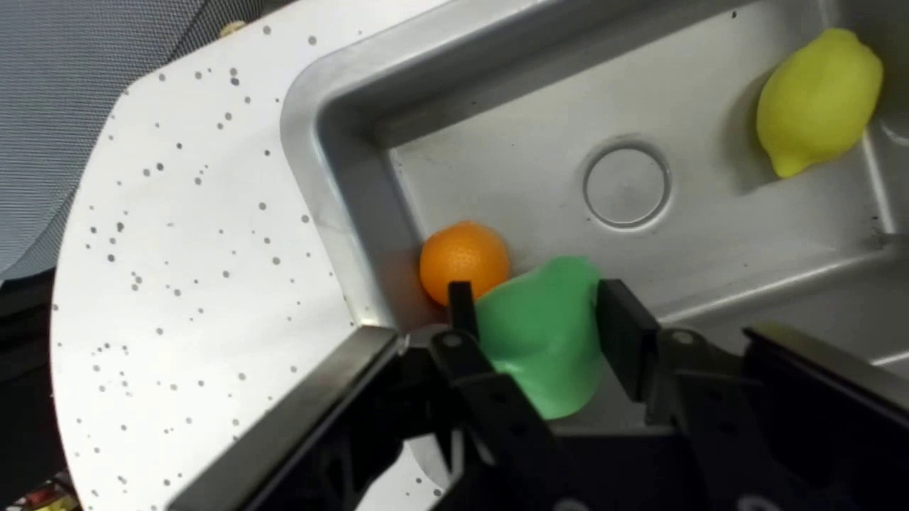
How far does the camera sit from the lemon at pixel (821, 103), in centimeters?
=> 18.9 cm
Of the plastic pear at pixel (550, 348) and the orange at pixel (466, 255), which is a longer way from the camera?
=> the orange
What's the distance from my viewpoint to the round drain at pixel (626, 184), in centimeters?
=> 23.3 cm
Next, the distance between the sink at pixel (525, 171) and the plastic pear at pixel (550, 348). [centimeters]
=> 11.9 cm
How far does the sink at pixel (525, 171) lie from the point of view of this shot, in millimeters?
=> 239 mm
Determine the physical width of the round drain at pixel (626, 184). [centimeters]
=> 3.7 cm
